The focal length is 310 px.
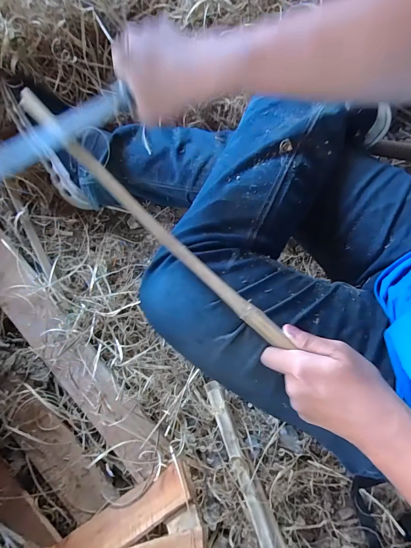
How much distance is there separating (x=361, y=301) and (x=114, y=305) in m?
0.419

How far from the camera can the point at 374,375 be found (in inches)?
10.86

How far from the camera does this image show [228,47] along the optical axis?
0.905 feet

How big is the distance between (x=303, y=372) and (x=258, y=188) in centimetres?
22.1

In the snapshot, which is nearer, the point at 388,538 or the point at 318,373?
the point at 318,373

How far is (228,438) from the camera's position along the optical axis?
20.70 inches

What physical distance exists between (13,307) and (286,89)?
1.774 feet

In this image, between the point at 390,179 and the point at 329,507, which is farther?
the point at 329,507

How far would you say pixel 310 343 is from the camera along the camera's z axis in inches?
11.72

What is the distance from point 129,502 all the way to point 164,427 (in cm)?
11.7

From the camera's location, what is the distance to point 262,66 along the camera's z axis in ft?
0.894

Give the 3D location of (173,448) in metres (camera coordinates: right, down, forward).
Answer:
(-0.053, 0.291, 0.508)

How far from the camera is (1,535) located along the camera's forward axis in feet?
1.680

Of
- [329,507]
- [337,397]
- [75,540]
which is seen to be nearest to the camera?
[337,397]

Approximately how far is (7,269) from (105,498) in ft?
1.394

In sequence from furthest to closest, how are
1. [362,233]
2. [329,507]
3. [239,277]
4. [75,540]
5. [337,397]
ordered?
[329,507] > [75,540] > [362,233] > [239,277] > [337,397]

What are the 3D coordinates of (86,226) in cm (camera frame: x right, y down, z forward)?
(-23.8, -9.5, 61.2)

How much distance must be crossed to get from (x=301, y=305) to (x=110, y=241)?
41.5 centimetres

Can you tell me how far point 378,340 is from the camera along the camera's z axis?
1.134 ft

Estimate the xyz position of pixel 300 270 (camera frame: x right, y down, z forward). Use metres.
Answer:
(0.190, -0.007, 0.611)

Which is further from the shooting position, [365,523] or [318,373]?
[365,523]

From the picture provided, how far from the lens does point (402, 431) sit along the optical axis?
0.251m

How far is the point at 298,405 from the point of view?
29.2 cm
